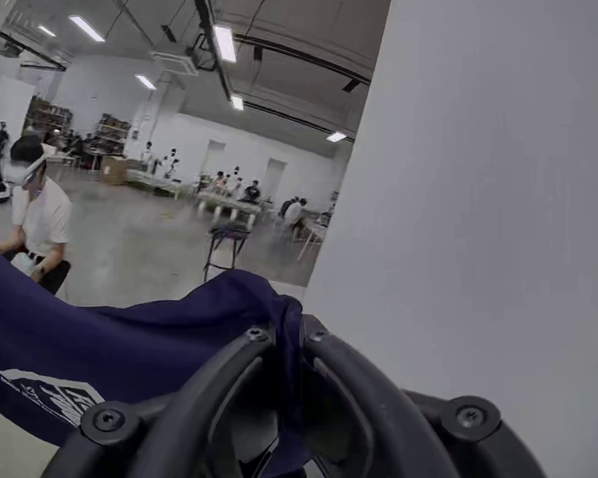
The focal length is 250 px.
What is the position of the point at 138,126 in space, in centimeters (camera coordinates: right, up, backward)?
(-564.2, 379.3, -678.5)

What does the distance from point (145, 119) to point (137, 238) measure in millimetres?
6053

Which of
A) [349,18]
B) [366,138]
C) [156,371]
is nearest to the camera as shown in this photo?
[156,371]

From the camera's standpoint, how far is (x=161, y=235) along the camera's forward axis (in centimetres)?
379.7

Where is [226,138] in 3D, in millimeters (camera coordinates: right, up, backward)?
(-2419, 3310, -7522)

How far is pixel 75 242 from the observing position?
2.355 meters

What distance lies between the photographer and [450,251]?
19.09 inches

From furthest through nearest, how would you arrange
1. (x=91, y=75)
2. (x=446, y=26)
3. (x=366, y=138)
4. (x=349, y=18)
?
(x=91, y=75), (x=349, y=18), (x=366, y=138), (x=446, y=26)

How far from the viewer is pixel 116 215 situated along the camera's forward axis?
148.40 inches

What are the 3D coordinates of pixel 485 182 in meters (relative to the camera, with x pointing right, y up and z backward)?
(0.399, 0.108, -0.421)

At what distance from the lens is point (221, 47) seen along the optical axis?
10.656ft

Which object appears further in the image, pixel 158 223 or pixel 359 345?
pixel 158 223

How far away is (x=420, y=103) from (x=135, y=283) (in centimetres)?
283.0

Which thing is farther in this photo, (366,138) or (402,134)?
(366,138)

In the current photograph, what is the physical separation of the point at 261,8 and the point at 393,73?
550.1 cm

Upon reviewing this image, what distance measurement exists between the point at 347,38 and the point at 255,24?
2.179 m

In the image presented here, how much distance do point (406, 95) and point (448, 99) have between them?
266 mm

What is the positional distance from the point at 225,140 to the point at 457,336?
838.9cm

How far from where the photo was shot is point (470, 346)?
0.364 meters

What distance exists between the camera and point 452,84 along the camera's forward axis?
0.535 metres

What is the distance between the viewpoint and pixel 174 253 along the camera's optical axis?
3.356 m

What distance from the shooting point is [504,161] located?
371 millimetres
